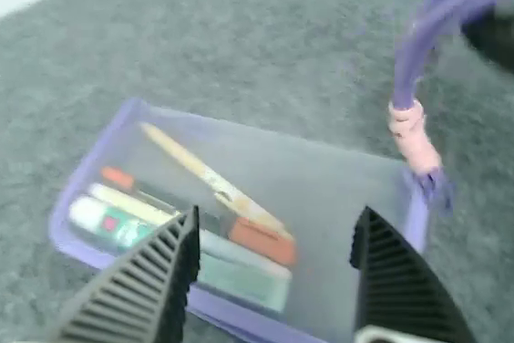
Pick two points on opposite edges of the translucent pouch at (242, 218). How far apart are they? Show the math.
Actual size ≈ 13.9 cm
Edges: (197, 314), (283, 135)
Size in the image = √((283 - 197)² + (314 - 135)²) = 199 px
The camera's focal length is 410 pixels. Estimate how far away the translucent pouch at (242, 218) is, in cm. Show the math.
Distance from the camera = focal length · actual size / size in the image = 410 · 13.9 / 199 = 28.6 cm
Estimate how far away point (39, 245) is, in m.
0.27
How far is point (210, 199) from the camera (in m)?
0.28
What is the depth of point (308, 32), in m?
0.38
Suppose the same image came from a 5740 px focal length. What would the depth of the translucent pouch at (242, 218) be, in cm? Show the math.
Distance from the camera = focal length · actual size / size in the image = 5740 · 13.9 / 199 = 400.9 cm
